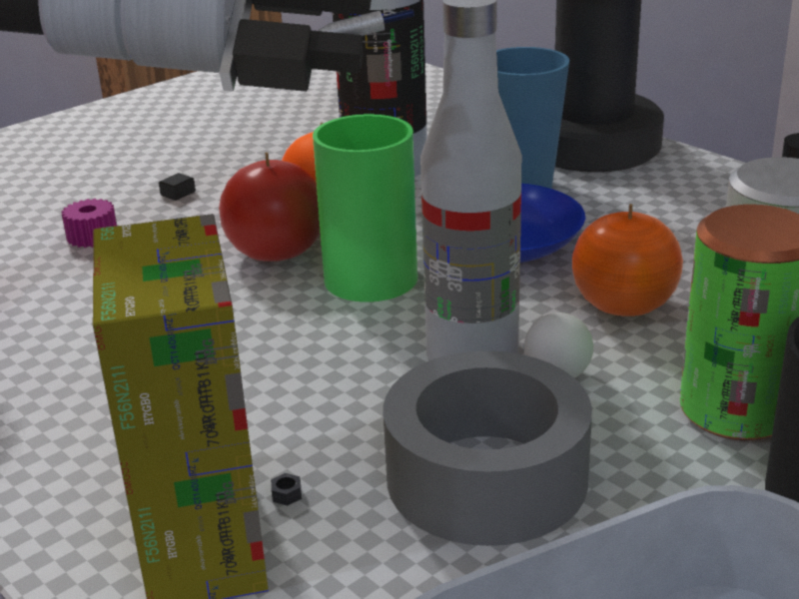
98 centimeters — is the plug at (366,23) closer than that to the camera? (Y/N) Y
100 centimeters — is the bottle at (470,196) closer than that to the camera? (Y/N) Y
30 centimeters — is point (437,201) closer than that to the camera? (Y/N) N
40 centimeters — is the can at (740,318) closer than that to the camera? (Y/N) N
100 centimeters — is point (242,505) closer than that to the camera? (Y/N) Y
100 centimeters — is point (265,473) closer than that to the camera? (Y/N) Y
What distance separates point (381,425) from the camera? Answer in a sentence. Point (381,425) sits about 68.9 centimeters away.
